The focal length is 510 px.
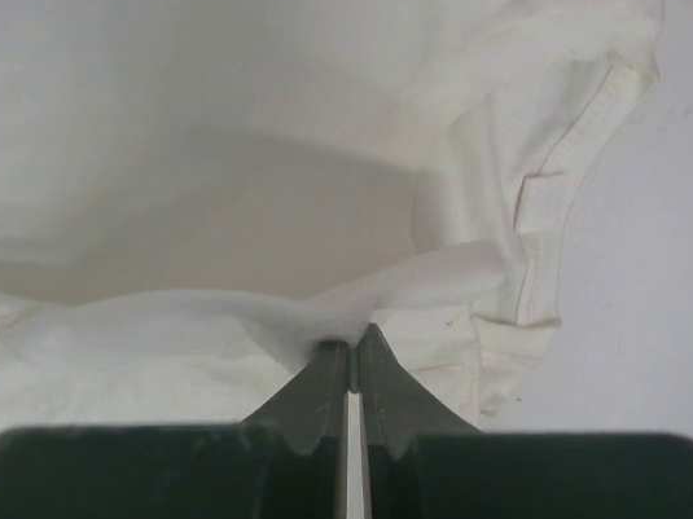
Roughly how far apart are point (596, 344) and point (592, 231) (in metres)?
0.090

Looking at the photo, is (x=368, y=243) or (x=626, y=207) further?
(x=626, y=207)

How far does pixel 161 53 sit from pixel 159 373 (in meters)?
0.154

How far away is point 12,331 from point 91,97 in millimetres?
113

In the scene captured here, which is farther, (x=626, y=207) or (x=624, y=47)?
(x=626, y=207)

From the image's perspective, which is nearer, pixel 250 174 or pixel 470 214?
pixel 250 174

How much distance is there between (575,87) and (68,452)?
0.266 meters

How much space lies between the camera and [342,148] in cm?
23.0

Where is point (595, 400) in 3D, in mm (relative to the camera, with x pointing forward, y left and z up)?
(357, -181, -103)

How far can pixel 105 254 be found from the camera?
0.738ft

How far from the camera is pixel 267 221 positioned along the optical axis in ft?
0.777

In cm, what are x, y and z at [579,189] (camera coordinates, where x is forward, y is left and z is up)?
(27.3, -12.8, 3.8)

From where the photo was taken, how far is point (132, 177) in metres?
0.214

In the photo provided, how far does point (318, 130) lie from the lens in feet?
0.735

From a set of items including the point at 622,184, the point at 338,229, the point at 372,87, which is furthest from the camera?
the point at 622,184

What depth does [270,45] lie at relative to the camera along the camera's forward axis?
20.4 centimetres

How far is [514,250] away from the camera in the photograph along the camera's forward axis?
0.908 feet

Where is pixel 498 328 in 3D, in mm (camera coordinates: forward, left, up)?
(298, -91, -41)

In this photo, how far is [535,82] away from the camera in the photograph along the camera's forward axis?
23.8 centimetres

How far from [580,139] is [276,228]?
0.162m

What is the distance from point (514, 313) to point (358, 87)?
16.3 cm

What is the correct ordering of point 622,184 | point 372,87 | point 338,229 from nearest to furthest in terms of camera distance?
point 372,87, point 338,229, point 622,184

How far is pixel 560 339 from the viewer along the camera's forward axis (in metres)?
0.318
